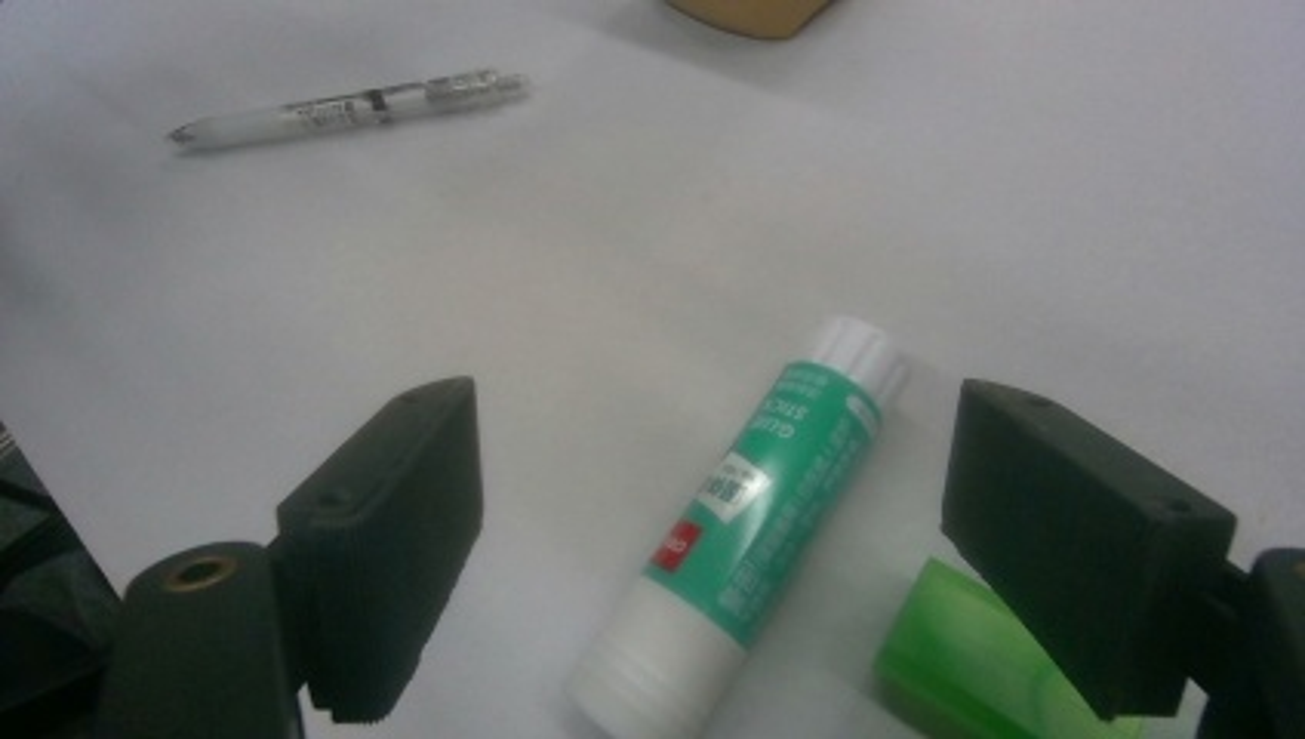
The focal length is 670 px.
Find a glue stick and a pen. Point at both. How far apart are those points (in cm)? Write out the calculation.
Glue stick: pixel (669, 654), depth ≈ 11.8 cm
Pen: pixel (469, 90), depth ≈ 24.7 cm
Offset in the image plane ≈ 16.9 cm
Depth offset = 24.7 - 11.8 = 12.9 cm
Straight-line distance = √(offset in the image plane² + depth offset²) = √(16.9² + 12.9²) = 21.3 cm
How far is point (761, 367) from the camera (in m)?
0.173
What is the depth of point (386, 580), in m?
0.067
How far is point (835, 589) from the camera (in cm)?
14.2
